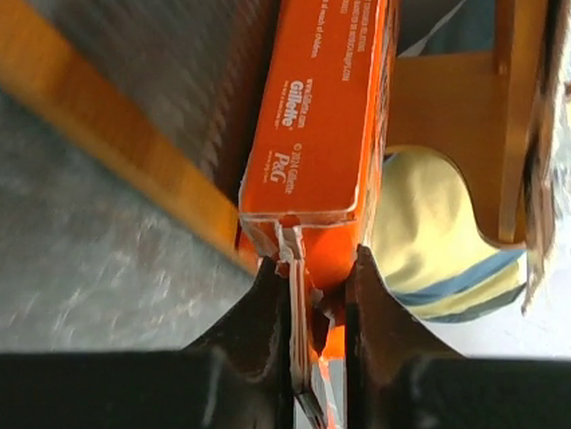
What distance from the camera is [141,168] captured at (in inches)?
7.43

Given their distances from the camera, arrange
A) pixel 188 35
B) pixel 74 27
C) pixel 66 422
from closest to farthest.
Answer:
pixel 66 422 < pixel 74 27 < pixel 188 35

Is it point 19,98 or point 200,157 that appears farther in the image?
point 200,157

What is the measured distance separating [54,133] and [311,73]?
98 millimetres

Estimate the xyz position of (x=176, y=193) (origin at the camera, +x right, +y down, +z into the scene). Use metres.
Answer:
(-0.042, -0.008, 0.209)

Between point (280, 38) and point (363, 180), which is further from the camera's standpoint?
point (280, 38)

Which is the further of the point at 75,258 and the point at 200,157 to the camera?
the point at 200,157

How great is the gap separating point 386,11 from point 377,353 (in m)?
0.099

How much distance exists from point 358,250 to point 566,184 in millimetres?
114

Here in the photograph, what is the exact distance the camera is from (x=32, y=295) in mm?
165

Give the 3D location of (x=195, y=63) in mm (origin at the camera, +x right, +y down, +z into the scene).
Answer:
(-43, -72, 251)

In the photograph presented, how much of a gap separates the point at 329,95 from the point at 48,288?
0.375ft

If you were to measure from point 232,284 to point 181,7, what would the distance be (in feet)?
0.490

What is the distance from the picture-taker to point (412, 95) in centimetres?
37.1

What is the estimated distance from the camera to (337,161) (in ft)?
0.331

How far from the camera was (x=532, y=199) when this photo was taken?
0.228m

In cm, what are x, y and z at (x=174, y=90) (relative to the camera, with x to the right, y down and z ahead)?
(-4.8, -5.5, 23.4)

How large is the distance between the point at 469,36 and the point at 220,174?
24.6 centimetres

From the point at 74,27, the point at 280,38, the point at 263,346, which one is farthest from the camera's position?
the point at 74,27

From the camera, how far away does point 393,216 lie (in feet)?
1.264

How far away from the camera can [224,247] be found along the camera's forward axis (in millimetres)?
250

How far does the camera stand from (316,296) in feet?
0.398

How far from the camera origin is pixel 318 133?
0.105 meters
